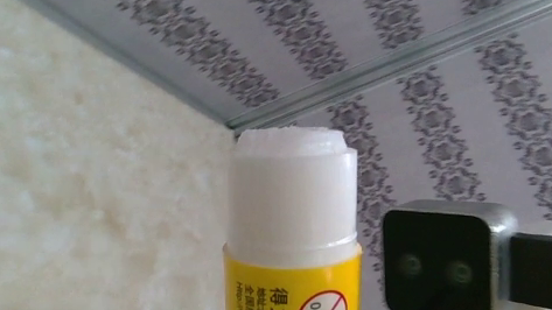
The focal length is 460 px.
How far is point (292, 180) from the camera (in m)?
0.071
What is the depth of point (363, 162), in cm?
80.8
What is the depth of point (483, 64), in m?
0.758
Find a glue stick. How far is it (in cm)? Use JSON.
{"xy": [292, 252], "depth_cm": 7.2}
